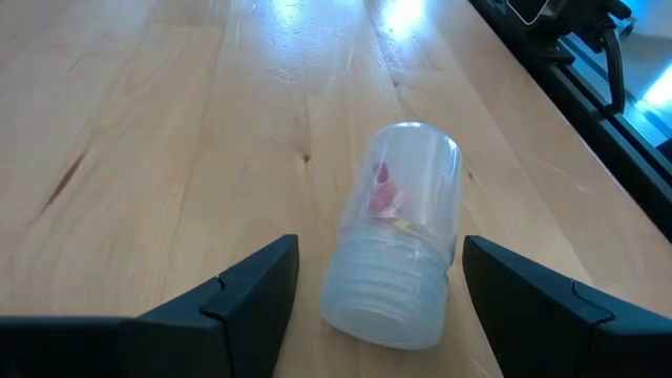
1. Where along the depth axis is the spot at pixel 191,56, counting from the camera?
6.8 inches.
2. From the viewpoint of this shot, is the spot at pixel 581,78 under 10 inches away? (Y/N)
Y.
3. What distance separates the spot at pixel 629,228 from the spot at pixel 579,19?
5.2 inches.
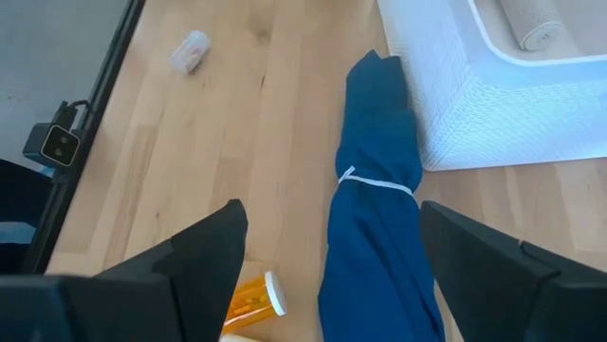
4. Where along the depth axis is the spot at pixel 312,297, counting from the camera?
13.4 inches.
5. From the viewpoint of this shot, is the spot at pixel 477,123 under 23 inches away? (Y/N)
Y.
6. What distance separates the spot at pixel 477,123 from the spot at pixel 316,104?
8.8 inches.
